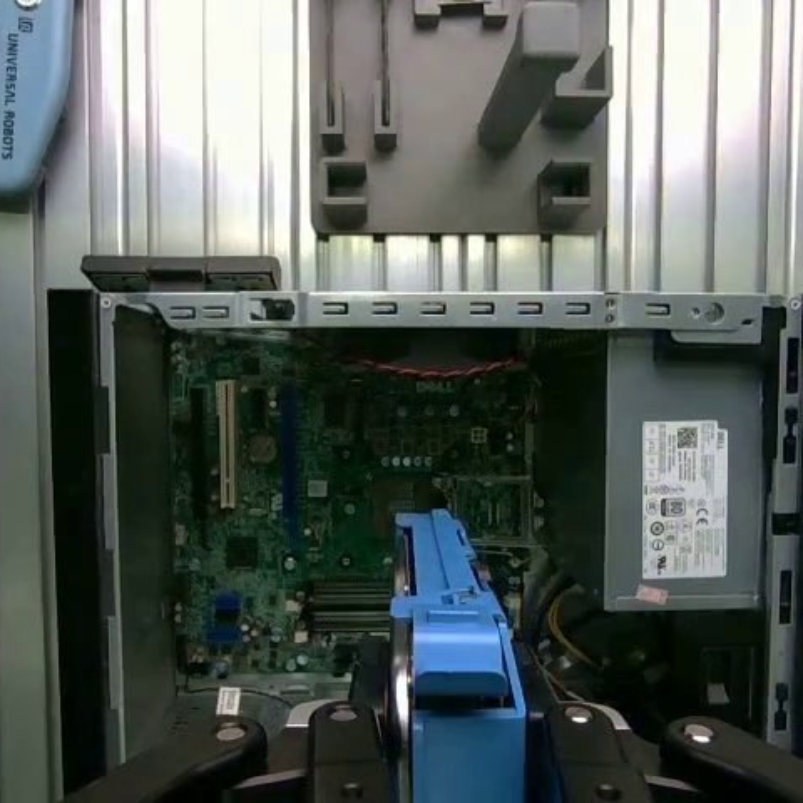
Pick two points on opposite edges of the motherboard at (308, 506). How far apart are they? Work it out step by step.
True size ≈ 25.0 cm
Endpoints: (175, 508), (540, 504)
Apparent size = √((540 − 175)² + (508 − 504)²) = 365 px
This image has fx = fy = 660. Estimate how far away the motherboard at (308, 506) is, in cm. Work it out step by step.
Depth = focal length × true size / apparent size = 660 × 25.0 / 365 = 45.2 cm
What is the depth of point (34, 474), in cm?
47.0
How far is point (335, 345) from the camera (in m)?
0.324
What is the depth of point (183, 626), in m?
0.460
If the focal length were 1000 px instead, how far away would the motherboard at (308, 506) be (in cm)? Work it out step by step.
Depth = focal length × true size / apparent size = 1000 × 25.0 / 365 = 68.5 cm
